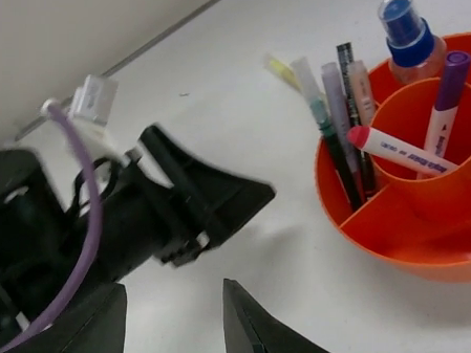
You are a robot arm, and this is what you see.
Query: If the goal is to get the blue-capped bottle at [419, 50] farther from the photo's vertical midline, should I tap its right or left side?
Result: Left
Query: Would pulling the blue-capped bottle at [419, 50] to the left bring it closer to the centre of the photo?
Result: Yes
